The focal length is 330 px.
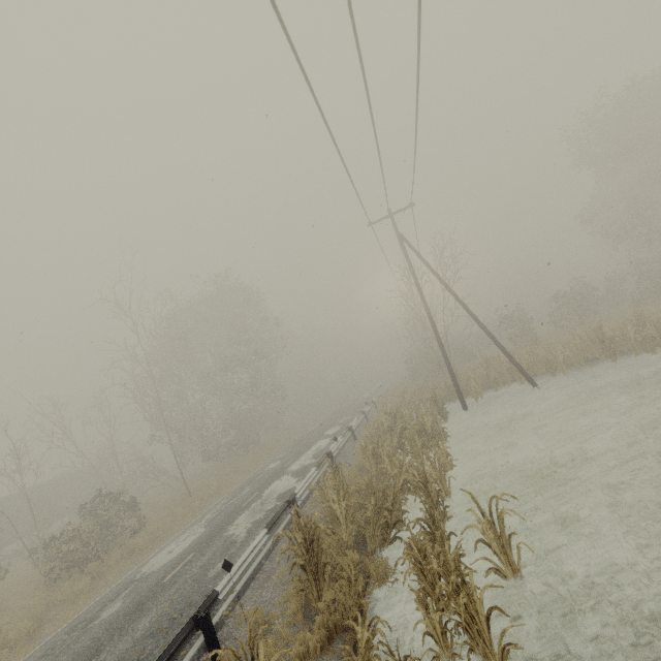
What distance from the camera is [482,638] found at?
4.81 metres

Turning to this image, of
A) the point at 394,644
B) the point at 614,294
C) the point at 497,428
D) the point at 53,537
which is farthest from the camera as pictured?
the point at 614,294

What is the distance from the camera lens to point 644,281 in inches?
998

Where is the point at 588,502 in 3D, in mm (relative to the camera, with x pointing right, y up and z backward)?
(6024, -4020, -7727)

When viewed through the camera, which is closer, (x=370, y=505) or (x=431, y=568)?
(x=431, y=568)

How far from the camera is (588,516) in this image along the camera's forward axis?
23.9 feet

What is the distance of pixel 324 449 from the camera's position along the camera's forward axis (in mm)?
21078

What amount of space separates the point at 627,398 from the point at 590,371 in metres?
4.93

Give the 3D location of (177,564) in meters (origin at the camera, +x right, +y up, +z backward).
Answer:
(-5.50, -8.39, -11.86)

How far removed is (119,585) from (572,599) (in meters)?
14.8

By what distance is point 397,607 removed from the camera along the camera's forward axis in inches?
270

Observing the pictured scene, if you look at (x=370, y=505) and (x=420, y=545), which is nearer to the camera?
(x=420, y=545)

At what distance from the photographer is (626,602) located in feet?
17.0

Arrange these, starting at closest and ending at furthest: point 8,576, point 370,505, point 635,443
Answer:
point 370,505, point 635,443, point 8,576

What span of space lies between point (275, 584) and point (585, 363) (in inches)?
737

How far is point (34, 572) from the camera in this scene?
64.7ft

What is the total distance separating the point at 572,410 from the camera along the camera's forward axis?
1300cm

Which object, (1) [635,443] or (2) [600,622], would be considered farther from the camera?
(1) [635,443]

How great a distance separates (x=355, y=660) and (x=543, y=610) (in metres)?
3.27
